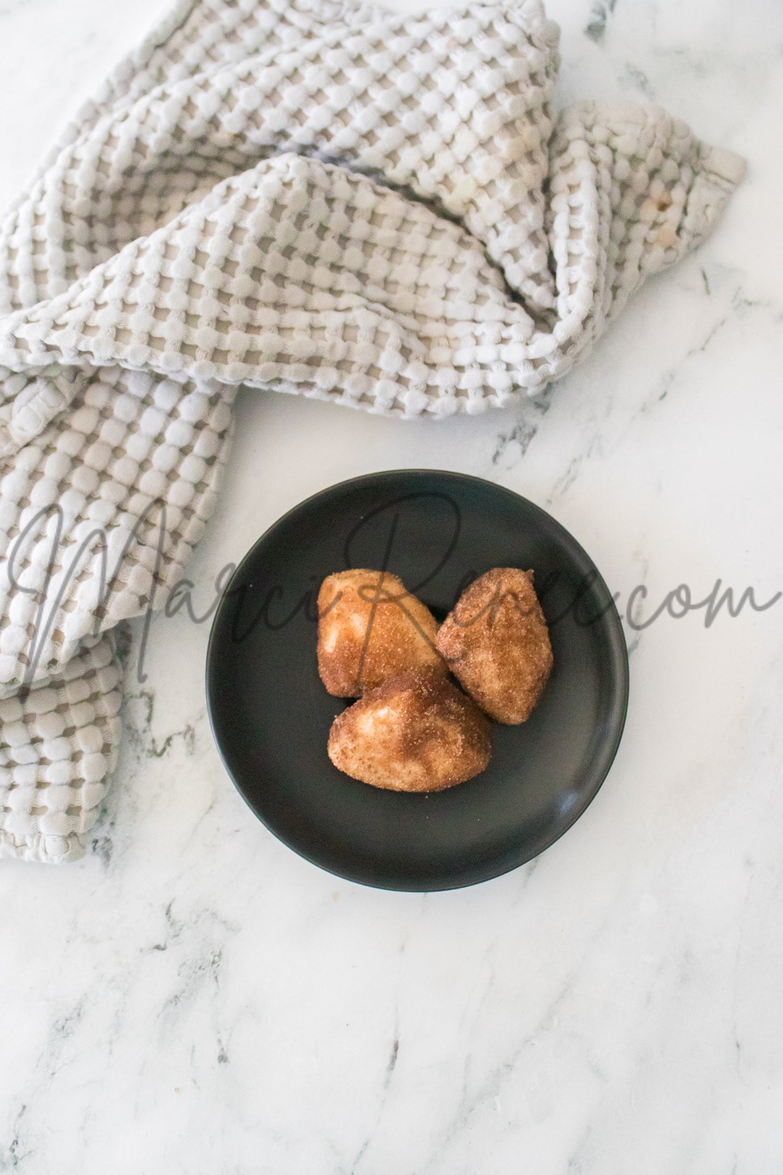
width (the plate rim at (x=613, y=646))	21 cm
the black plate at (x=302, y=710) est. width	21 cm
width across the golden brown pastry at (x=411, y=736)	8 cm
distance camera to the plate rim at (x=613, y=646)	51 cm
